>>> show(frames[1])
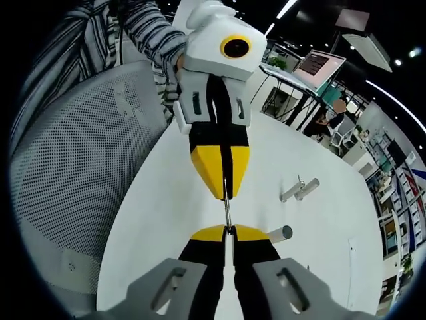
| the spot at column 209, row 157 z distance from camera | 4in |
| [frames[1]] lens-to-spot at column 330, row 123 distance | 67in |
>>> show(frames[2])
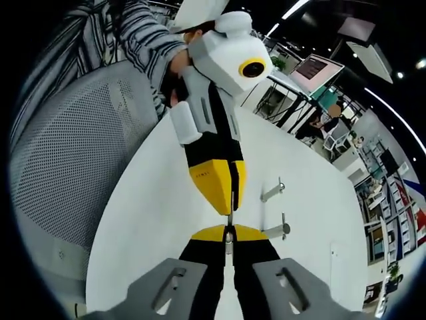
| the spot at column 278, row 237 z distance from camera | 10in |
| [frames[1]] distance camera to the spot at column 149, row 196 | 7in |
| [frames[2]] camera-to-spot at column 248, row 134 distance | 16in |
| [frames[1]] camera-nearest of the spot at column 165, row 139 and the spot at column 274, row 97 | the spot at column 165, row 139 |
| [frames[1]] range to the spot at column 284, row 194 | 10in |
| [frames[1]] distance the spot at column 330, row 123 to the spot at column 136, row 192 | 99in |
